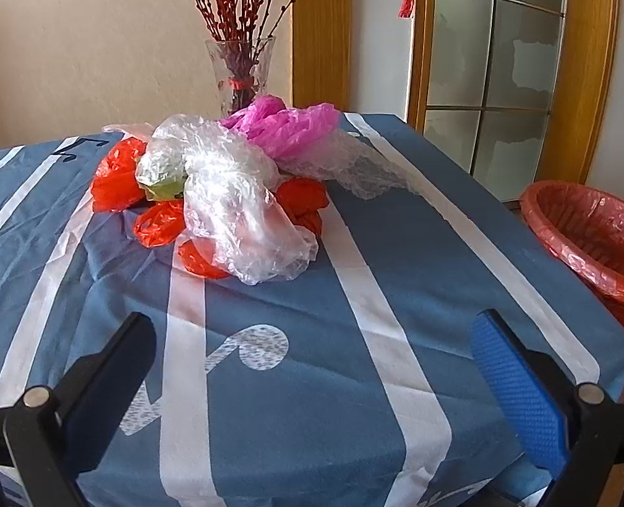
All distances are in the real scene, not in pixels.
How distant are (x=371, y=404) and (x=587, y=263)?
25.0 centimetres

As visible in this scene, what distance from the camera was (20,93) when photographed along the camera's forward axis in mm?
801

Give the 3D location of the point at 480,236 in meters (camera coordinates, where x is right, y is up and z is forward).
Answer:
(0.167, 0.014, 0.351)

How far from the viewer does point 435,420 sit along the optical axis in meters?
0.199

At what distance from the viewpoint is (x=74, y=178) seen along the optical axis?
1.458 ft

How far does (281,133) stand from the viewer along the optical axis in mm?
316

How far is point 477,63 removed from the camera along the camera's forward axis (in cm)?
133.5

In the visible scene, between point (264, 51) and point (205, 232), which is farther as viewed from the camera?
point (264, 51)

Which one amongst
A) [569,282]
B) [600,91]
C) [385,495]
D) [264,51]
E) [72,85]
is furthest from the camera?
[600,91]

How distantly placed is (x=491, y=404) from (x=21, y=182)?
620 mm

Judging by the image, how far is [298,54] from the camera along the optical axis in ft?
3.014

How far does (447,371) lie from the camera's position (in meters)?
0.226

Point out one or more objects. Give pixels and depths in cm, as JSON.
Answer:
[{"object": "basket", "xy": [615, 253], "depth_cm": 45.6}, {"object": "blue striped tablecloth", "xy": [28, 277], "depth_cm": 27.9}]

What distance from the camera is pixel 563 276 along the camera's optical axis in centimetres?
29.6

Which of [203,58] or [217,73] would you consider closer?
[217,73]

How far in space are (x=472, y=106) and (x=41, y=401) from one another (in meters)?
1.714

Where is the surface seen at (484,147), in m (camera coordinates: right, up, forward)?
(0.808, 0.479, 1.594)

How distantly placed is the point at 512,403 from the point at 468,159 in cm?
173.8
